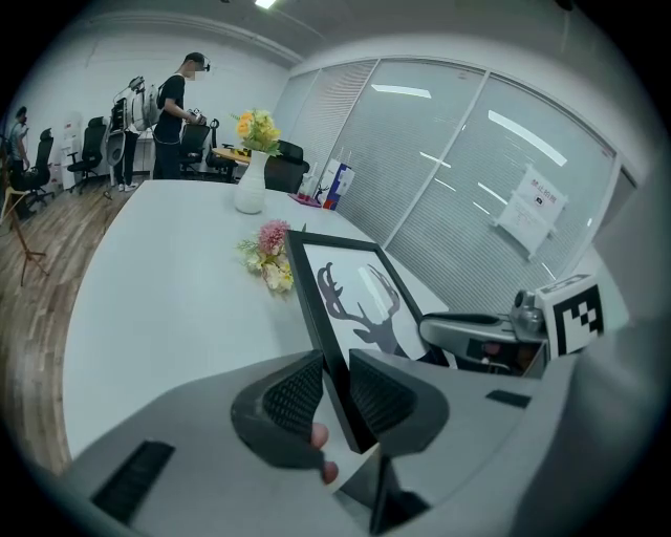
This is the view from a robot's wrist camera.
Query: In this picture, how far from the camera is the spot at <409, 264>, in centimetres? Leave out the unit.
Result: 112.1
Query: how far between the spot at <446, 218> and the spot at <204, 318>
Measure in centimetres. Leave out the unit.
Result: 126.0
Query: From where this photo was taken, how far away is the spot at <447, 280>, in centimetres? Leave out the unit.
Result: 95.4
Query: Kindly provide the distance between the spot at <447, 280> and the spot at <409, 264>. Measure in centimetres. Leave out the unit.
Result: 29.3
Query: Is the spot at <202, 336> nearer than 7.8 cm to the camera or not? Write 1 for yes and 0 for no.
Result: 0
